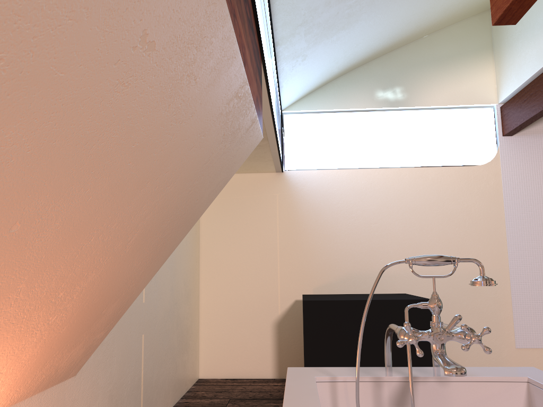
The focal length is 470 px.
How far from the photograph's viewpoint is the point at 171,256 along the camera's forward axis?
345cm

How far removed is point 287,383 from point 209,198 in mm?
857

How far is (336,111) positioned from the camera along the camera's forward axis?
15.0 ft

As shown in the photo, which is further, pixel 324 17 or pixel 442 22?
pixel 442 22

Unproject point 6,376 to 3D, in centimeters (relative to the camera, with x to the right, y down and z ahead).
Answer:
(-75, 44, 134)

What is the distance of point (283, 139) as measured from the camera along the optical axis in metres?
4.56

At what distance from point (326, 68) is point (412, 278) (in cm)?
206

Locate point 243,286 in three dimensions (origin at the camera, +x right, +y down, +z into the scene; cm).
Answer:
(-26, 60, 438)

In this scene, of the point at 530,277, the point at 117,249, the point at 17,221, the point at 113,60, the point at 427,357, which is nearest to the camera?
the point at 113,60

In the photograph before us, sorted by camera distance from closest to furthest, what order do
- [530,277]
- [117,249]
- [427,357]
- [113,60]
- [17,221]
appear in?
[113,60]
[17,221]
[117,249]
[427,357]
[530,277]

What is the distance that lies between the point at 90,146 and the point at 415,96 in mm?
4149

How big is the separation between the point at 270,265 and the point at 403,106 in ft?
6.53

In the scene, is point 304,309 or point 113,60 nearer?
point 113,60

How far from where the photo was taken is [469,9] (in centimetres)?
445

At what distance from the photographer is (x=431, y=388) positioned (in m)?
1.41

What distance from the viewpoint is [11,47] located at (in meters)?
0.62

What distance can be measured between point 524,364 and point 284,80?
10.7ft

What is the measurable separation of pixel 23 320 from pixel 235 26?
3.00 feet

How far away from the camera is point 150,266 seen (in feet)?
6.05

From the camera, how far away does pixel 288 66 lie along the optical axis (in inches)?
147

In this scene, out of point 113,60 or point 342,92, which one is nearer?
point 113,60

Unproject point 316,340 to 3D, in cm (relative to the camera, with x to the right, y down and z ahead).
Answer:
(31, 81, 321)

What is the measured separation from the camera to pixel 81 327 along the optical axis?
5.30ft
